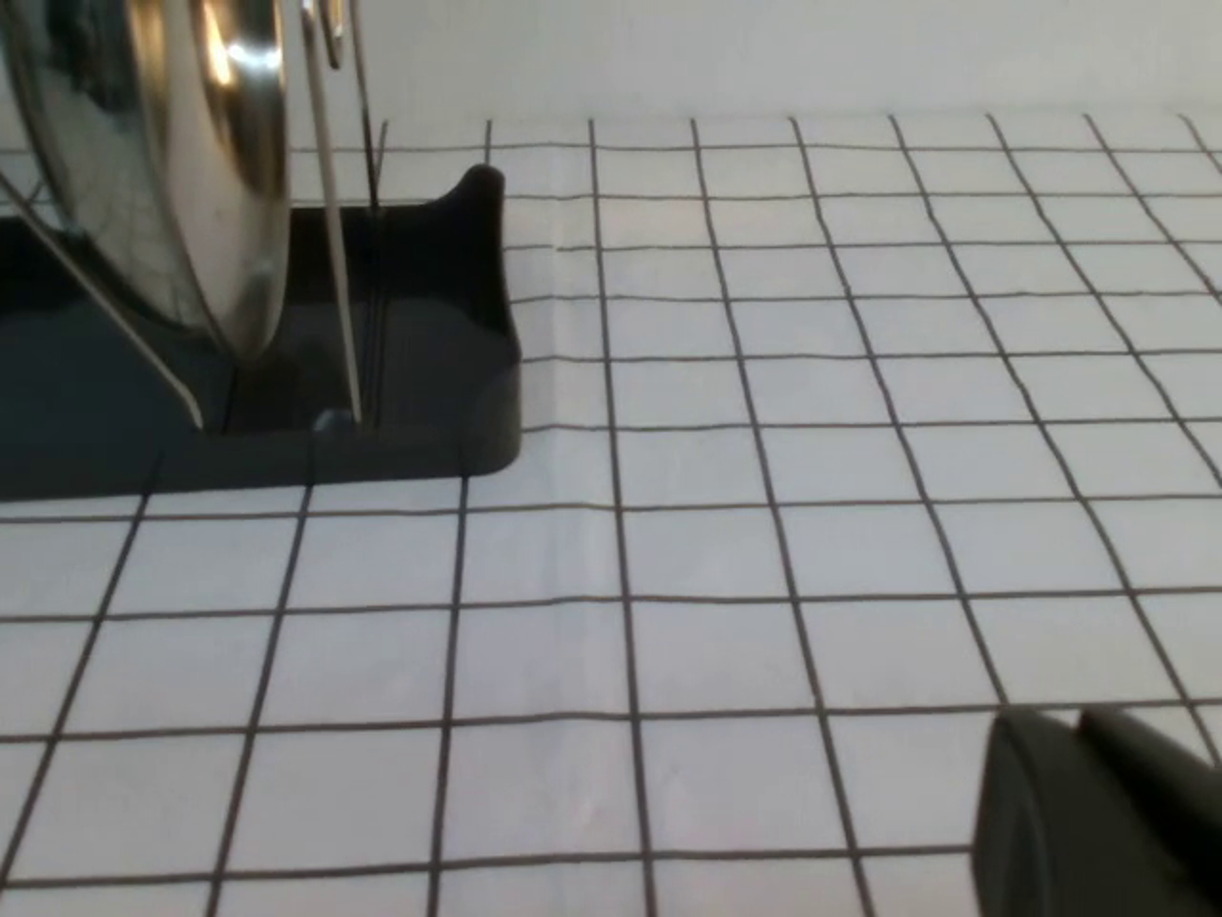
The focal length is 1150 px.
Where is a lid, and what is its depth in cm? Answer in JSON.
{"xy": [193, 155], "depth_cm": 29.6}
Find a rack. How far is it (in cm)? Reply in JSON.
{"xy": [442, 365], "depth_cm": 41.4}
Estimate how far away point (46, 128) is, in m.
0.282
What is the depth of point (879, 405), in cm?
40.0
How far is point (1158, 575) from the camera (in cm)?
34.2
